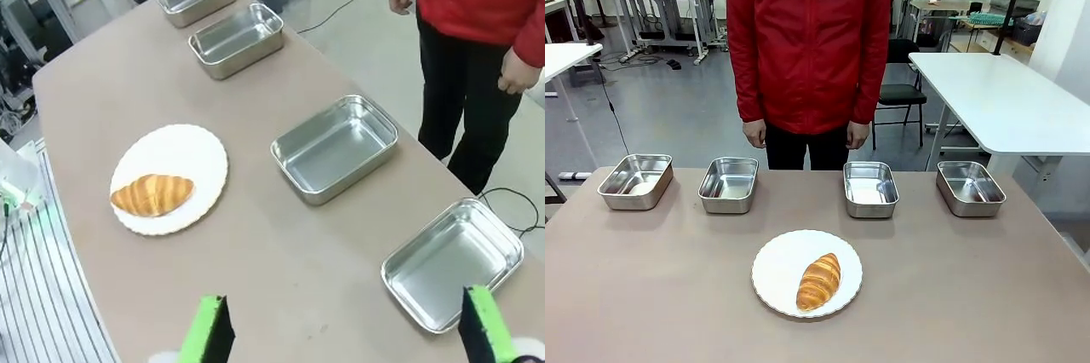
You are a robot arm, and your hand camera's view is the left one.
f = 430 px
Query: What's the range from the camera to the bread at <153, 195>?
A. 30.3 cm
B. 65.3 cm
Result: B
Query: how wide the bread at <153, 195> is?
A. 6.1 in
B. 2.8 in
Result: B
